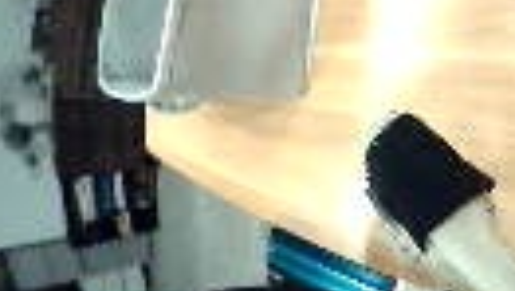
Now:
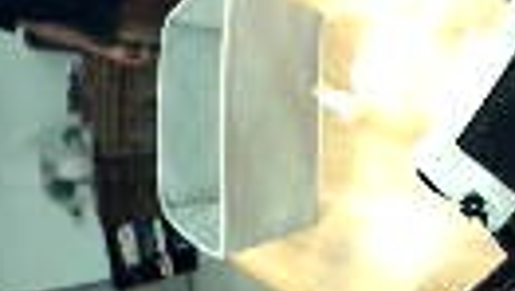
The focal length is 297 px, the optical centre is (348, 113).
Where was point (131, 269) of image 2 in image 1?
[88, 225]
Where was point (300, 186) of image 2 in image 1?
[288, 19]
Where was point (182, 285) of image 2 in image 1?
[142, 245]
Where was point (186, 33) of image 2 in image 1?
out of view
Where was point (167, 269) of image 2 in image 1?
[125, 226]
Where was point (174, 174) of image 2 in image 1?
[122, 37]
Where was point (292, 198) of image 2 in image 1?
[275, 36]
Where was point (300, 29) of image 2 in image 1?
out of view
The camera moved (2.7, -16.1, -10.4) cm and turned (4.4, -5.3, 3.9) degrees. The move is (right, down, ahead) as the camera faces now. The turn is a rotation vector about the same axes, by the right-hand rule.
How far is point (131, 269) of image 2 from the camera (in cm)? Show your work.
Match in image 1: (88, 225)
Lens distortion: too large to triangulate
Depth by eye ≈ 202.5 cm
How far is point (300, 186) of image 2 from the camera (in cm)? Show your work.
Match in image 1: (288, 19)
Lens distortion: small
With the camera's turn undone = (288, 19) rotated by (-4.4, 5.3, -3.9) degrees = (312, 48)
Parallax in y = 48 − 186 = -138 px
Pixels from centre = 48 − 113 = -65 px
Depth = (focal length × move down − pixels from centre × move ahead) ÷ parallax = (297 × (-16.1) − (-65) × (-10.4)) ÷ (-138) = (-4781.7 − 676) ÷ (-138) = -5457.7 ÷ (-138) = 39.5 cm
